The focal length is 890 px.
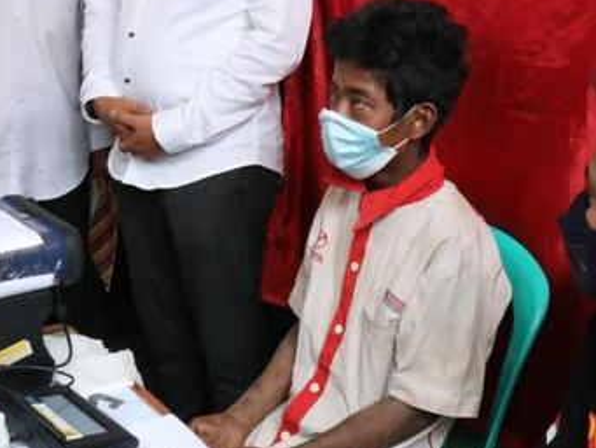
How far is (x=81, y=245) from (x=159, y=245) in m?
0.91

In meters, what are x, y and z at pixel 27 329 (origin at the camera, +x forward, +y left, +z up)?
(1.25, 0.38, -0.15)

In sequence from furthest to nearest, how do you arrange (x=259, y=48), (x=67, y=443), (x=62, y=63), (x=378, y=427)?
(x=62, y=63), (x=259, y=48), (x=378, y=427), (x=67, y=443)

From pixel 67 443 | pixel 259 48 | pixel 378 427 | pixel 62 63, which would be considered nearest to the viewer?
pixel 67 443

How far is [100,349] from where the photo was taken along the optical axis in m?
1.39

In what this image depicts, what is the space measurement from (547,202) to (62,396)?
91 cm

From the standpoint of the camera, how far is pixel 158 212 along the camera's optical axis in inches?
82.4

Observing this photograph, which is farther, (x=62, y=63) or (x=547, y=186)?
(x=62, y=63)

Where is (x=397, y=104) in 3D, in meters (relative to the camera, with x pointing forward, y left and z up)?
(1.51, -0.17, 0.20)

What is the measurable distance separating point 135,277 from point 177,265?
5.1 inches

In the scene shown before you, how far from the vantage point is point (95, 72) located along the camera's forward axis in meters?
2.11

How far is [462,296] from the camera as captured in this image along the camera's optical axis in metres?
1.45

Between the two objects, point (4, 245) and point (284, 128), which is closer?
point (4, 245)

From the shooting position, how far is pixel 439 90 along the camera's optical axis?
1518mm

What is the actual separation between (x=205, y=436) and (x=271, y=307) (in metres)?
0.72

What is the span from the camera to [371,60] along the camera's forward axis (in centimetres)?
151

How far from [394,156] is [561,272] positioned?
1.19ft

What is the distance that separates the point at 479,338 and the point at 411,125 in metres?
0.37

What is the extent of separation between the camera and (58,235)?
1.21 metres

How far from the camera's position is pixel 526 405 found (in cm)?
174

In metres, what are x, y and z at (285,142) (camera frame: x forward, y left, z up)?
(2.17, 0.03, 0.20)

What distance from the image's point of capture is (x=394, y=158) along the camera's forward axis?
1543 millimetres

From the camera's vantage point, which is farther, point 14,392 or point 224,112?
point 224,112
